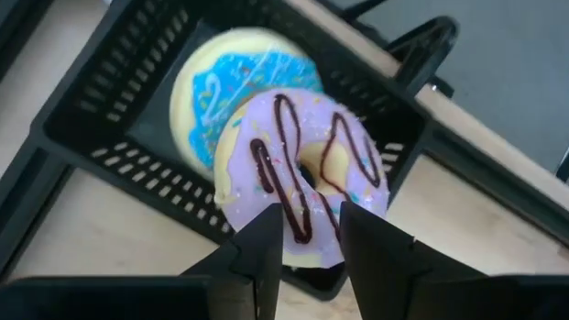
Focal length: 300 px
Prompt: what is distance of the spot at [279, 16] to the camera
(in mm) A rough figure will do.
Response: 143

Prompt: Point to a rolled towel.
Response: Not in frame.

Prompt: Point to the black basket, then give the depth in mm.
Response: [113, 115], 160mm

